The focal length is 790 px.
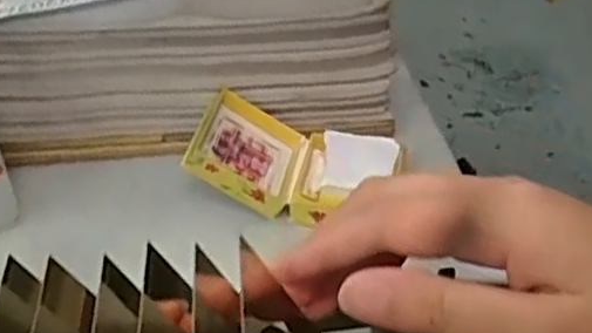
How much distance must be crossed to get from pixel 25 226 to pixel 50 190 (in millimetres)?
27

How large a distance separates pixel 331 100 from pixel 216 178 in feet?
0.28

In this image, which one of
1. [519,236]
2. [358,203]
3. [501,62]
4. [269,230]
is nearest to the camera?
[519,236]

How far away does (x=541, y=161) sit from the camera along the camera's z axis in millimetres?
1517

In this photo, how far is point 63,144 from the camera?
43.4 cm

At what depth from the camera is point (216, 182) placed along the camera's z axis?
0.39 metres

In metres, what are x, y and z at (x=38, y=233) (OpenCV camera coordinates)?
(-0.131, 0.034, 0.402)

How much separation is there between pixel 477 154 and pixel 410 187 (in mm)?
1285

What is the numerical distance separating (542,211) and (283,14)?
207mm

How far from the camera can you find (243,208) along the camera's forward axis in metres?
0.40

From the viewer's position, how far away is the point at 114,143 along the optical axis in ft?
1.44

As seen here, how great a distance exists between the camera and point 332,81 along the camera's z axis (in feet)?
1.41

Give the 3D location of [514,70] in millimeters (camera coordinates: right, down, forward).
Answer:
(483, -212, 1758)

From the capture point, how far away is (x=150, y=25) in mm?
396

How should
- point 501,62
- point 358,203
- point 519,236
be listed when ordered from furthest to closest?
1. point 501,62
2. point 358,203
3. point 519,236

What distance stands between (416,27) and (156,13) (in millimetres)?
1374

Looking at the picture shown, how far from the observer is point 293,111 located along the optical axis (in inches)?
17.39

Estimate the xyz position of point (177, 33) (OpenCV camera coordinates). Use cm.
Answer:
(-6.0, -6.7, 40.1)

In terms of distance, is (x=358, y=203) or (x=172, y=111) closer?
(x=358, y=203)

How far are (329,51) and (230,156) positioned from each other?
0.248 feet

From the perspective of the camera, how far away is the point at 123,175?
1.418 feet

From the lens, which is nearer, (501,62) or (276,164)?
(276,164)
